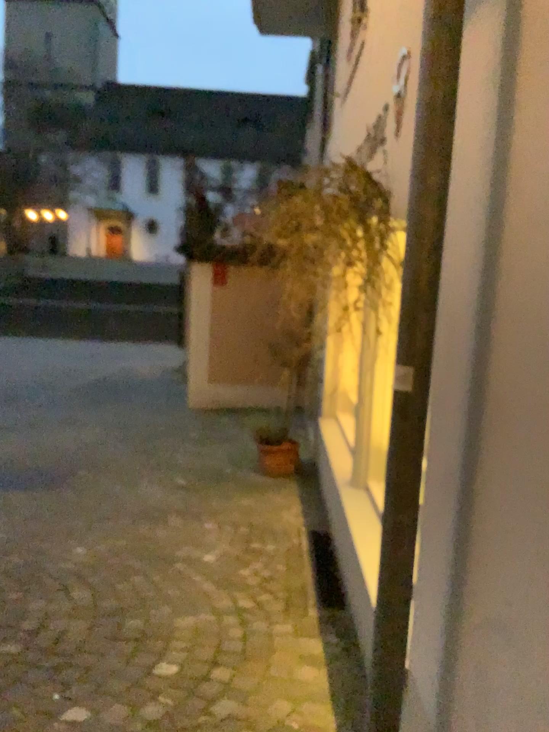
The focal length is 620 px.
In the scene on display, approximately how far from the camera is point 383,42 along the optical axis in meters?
2.85

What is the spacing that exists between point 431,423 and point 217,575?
2.21 metres

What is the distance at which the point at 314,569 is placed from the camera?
3.28m

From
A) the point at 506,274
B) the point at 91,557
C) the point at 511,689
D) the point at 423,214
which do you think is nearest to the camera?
the point at 511,689

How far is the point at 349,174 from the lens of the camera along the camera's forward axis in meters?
2.18

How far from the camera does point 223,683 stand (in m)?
2.31

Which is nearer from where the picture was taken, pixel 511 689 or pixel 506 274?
pixel 511 689

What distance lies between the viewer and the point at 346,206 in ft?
6.84

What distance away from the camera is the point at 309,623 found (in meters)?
2.72

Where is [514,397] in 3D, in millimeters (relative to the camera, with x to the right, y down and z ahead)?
(398, 65, 1021)

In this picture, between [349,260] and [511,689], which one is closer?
[511,689]

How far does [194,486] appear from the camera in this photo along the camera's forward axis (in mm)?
4891

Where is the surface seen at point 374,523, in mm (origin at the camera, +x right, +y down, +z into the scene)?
(434, 709, 2654)

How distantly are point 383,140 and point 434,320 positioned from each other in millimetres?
1673

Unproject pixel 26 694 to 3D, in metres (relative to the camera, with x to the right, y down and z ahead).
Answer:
(-0.90, 1.22, 2.25)

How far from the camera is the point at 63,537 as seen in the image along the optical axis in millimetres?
3871

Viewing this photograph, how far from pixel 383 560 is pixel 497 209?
2.40ft

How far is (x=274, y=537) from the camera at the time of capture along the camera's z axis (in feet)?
12.3

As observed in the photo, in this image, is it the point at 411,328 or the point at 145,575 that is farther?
the point at 145,575

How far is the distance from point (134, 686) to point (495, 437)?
1.86 m

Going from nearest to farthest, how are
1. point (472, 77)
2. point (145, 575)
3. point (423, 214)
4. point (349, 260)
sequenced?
point (423, 214) < point (472, 77) < point (349, 260) < point (145, 575)

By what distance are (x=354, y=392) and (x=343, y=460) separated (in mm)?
443

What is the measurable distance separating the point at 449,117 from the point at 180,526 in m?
3.29
